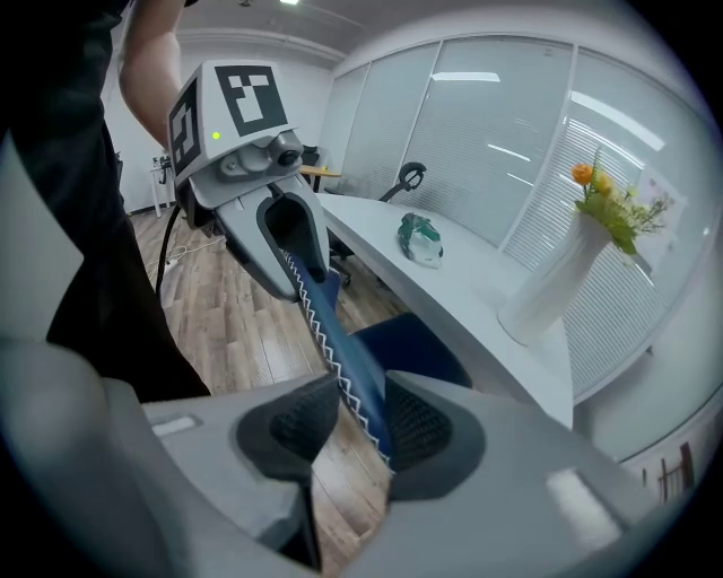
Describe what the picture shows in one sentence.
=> A fisheye view of an office where two grey grippers hold a dark blue strip with a white zigzag edge, next to a white table with a vase of flowers and a green and clear item on it.
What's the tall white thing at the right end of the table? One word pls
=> Vase
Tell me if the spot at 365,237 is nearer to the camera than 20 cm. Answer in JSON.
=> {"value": false}
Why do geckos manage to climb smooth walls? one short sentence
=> Tiny hairs on their toe pads cling to the surface.
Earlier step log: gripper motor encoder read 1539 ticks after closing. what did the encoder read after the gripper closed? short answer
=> 1539 ticks
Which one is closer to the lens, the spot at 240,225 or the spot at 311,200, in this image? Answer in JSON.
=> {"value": "spot at 240,225"}
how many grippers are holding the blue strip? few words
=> Two grippers
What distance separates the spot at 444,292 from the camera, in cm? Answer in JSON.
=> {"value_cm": 29.7}
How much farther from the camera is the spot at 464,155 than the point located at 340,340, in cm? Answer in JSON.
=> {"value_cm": 79.1}
